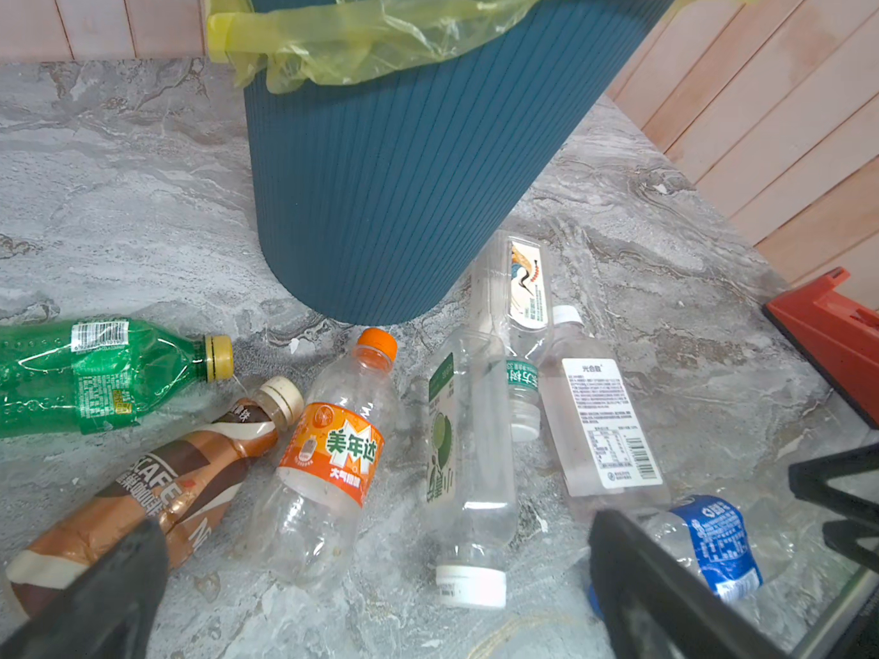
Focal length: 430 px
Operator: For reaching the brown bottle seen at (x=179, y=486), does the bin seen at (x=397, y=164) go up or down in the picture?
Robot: Down
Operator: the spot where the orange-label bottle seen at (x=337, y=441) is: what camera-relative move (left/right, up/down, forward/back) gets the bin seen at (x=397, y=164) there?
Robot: 1 inch to the left; 6 inches down; 1 inch forward
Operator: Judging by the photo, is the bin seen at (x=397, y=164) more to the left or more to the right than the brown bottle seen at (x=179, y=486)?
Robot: Right
